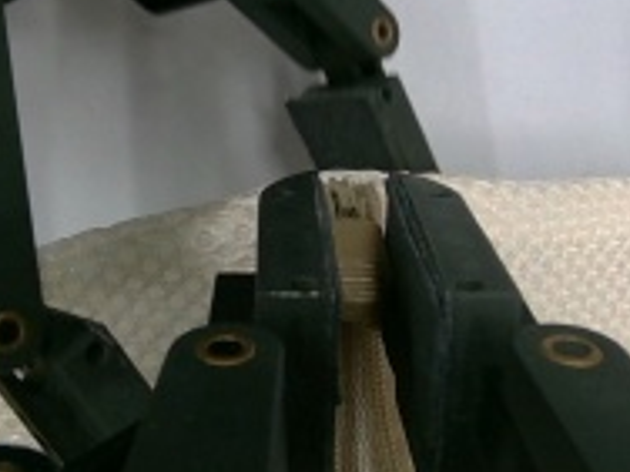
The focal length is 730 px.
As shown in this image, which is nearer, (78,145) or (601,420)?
(601,420)

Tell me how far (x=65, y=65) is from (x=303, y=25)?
2.77 inches

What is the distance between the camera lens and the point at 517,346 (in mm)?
68

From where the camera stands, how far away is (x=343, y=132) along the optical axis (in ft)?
0.48

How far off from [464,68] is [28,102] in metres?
0.11

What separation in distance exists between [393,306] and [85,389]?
0.04 metres

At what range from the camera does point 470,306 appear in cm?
7.1

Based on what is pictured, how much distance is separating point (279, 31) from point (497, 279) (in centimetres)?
8.2

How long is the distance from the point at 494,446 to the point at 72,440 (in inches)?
2.20

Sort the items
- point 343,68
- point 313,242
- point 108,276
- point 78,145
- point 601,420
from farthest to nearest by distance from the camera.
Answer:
point 78,145 → point 343,68 → point 108,276 → point 313,242 → point 601,420

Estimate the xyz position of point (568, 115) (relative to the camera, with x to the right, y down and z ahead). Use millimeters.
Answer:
(60, -29, 174)

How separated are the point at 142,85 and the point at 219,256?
80mm

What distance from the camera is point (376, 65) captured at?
13.7 centimetres

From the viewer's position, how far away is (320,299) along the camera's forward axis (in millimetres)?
72

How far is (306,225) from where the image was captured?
85mm

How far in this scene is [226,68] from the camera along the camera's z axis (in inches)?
6.85

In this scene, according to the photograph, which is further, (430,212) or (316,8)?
(316,8)

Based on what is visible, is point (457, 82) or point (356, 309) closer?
point (356, 309)

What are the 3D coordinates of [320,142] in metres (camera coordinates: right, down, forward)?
(0.001, -0.020, 0.151)

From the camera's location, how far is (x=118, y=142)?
17.1 cm

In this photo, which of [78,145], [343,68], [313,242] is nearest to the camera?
[313,242]

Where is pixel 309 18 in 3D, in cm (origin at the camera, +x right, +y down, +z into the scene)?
(-0.1, -4.0, 13.2)

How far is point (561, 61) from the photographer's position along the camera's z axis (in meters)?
0.18
